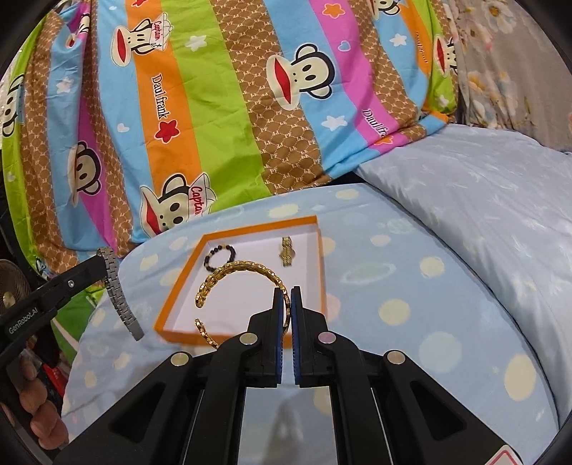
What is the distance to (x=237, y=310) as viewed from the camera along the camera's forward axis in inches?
10.69

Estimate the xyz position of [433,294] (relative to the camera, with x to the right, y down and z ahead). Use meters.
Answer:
(0.169, 0.062, 0.213)

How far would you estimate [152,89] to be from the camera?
1.393ft

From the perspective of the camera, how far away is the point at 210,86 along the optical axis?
46.2 cm

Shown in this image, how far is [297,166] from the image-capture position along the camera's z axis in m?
0.49

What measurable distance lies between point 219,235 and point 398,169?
0.38 meters

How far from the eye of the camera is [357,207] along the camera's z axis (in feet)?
1.31

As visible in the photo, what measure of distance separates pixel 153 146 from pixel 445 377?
2.267ft

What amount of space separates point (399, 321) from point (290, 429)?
0.15m

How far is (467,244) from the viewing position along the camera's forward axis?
21.8 centimetres

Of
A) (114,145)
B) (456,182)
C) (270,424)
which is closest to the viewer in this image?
(270,424)

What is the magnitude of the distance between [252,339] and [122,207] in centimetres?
67.0

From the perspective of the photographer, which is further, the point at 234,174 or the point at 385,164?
the point at 234,174

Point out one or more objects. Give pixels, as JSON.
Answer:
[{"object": "pale blue pillow", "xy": [483, 215]}, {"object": "fan", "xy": [13, 297]}, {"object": "gold chain bangle", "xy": [236, 275]}]

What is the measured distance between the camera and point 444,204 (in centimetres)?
28.1

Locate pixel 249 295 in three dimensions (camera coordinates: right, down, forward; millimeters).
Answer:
(-51, 73, 288)

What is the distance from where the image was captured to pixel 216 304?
28.6cm

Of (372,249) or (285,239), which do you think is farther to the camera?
(285,239)
